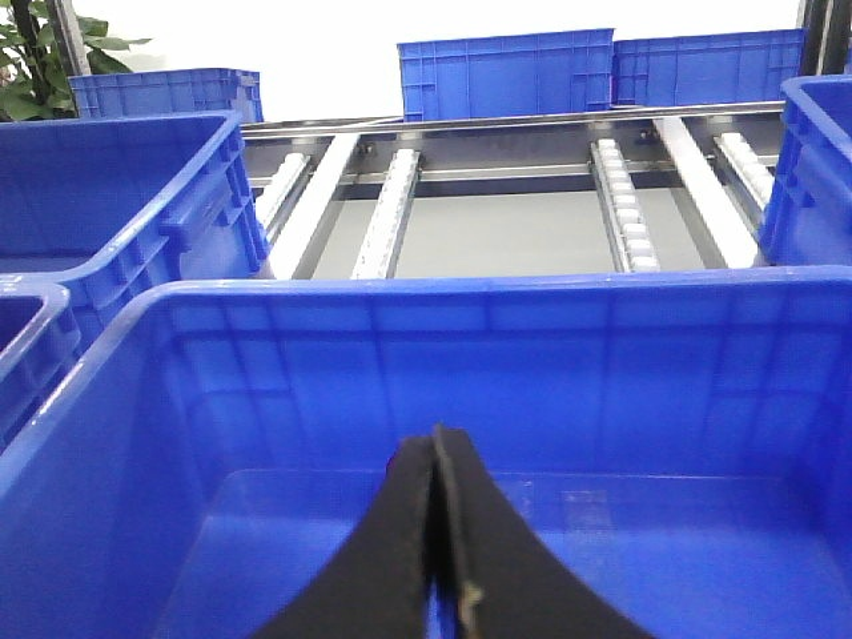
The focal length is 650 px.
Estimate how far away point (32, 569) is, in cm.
29.6
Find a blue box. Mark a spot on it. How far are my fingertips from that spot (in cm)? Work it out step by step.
Where the fingertips would meet: pixel (438, 484), depth ≈ 11.7 cm
Blue box: pixel (534, 73), depth ≈ 134.5 cm
Forward = object depth − fingertip depth = 134.5 − 11.7 = 122.8 cm
Right of the fingertips ≈ 22.7 cm
Down from the fingertips ≈ -50.3 cm
Total distance = √(forward² + right² + down²) = √(122.8² + 22.7² + (-50.3)²) = 134.6 cm
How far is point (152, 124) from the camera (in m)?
0.694
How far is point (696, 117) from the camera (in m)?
0.980
